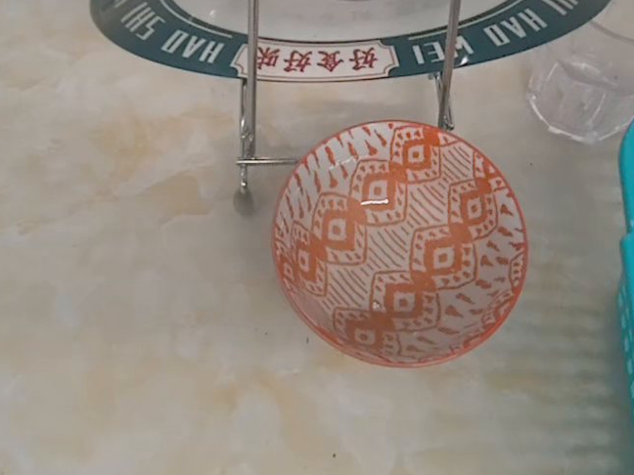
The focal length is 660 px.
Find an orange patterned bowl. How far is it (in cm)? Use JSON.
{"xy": [397, 229], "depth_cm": 34.4}
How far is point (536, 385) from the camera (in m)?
0.323
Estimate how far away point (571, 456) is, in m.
0.310
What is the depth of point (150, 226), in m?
0.352
